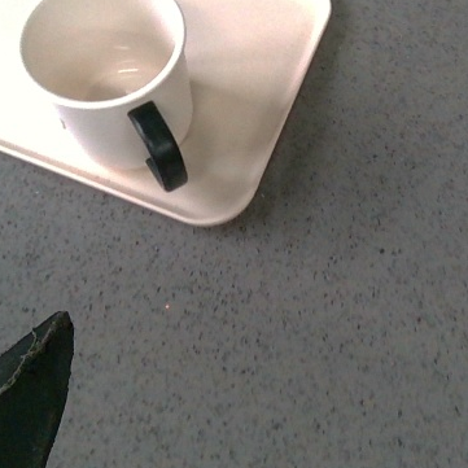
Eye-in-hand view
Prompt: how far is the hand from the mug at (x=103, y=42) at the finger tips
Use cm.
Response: 29.5 cm

